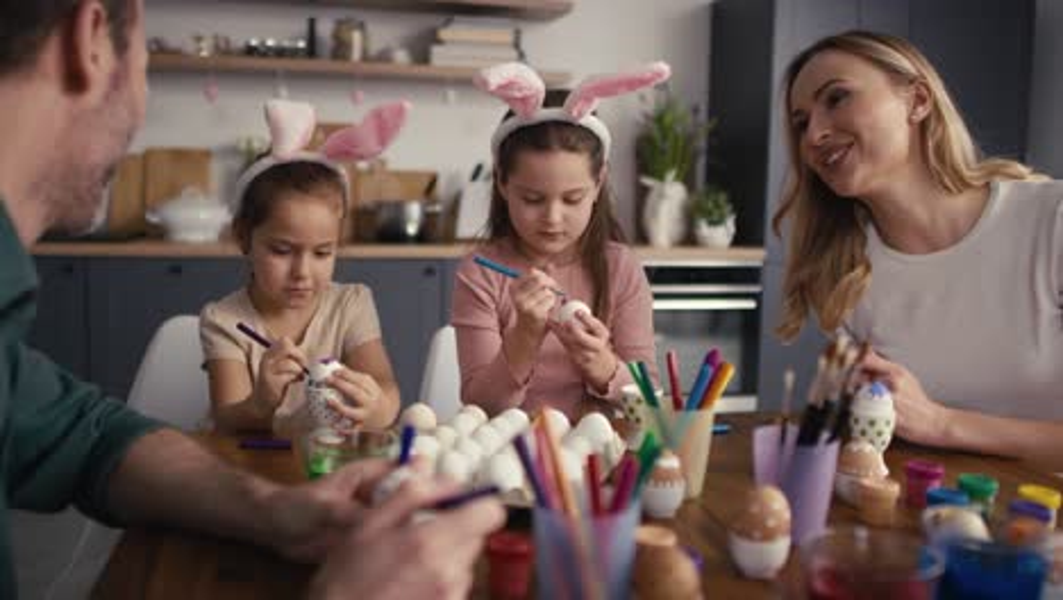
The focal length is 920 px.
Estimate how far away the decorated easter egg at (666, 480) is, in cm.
94.7
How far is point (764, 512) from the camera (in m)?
0.81
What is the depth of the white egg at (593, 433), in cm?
106.2
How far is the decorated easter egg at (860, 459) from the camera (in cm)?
104.8
